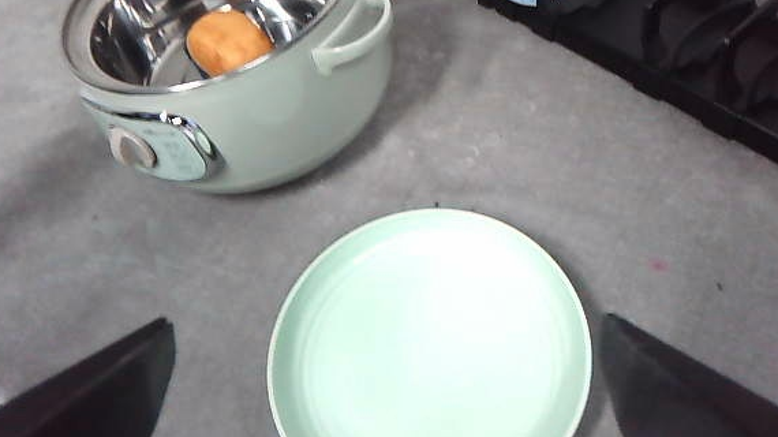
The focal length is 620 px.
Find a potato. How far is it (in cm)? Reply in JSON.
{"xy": [228, 41], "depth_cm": 48.8}
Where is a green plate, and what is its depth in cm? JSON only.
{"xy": [430, 361], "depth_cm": 39.5}
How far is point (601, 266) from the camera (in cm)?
41.6
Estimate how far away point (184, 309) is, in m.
0.465
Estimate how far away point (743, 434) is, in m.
0.080
